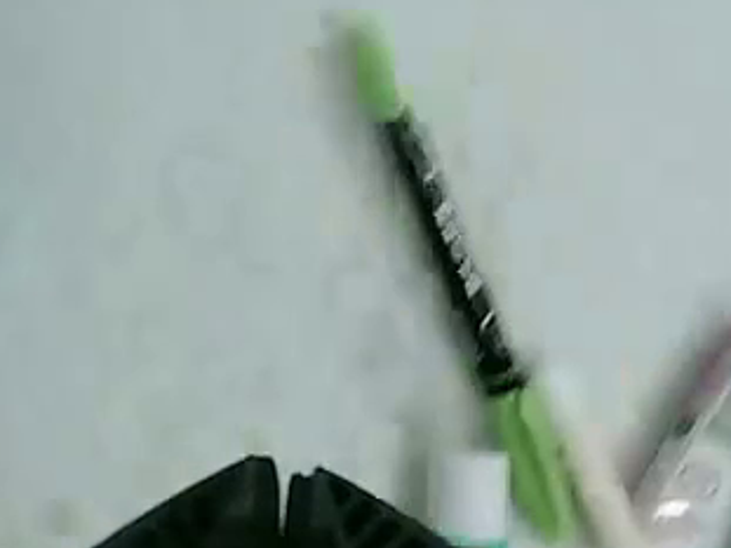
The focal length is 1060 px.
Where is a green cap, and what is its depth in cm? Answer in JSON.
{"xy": [525, 429], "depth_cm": 27.5}
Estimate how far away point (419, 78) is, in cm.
27.8
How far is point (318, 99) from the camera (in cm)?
27.6
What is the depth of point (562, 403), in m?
0.28
